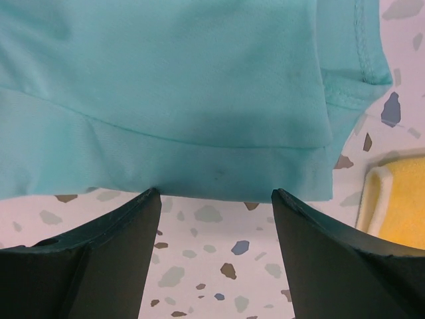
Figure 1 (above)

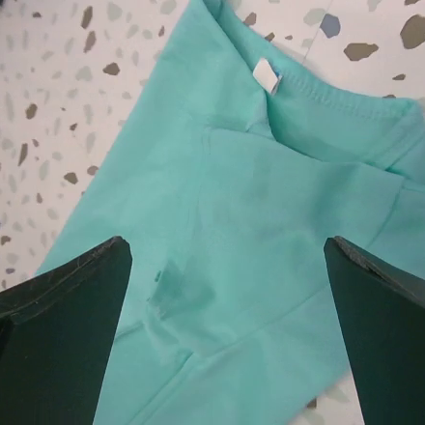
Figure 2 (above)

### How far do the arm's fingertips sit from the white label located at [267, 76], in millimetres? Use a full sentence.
Distance from the claw tips to the white label located at [267, 76] is estimated at 147 mm.

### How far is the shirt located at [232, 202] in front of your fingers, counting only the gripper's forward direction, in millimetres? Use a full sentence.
The along-axis distance from the fingertips to the shirt located at [232, 202] works out to 85 mm.

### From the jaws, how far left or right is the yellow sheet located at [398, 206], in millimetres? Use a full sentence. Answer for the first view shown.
The arm's lateral step to align the jaws with the yellow sheet located at [398, 206] is 123 mm to the right.

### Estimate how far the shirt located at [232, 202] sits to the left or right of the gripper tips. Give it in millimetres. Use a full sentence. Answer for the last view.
To line the gripper up with the shirt located at [232, 202], it needs to move 3 mm to the right.

